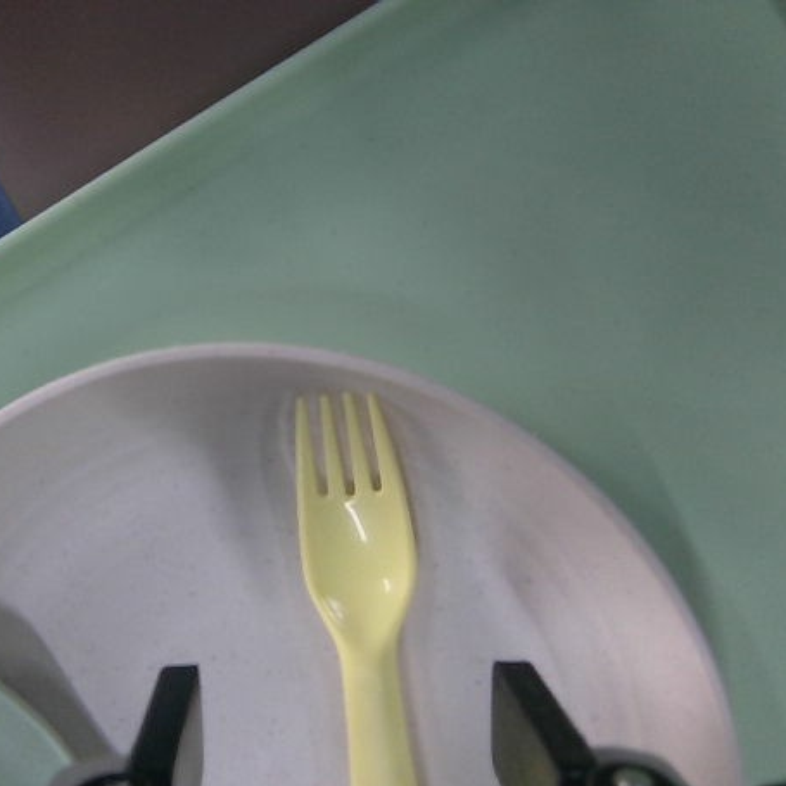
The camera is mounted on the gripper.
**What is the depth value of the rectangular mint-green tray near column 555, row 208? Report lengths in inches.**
7.0

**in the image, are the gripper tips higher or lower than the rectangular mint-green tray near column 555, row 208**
lower

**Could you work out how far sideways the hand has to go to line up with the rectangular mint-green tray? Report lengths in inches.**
right: 1.9

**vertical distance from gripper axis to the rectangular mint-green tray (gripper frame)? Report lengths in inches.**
up: 4.0

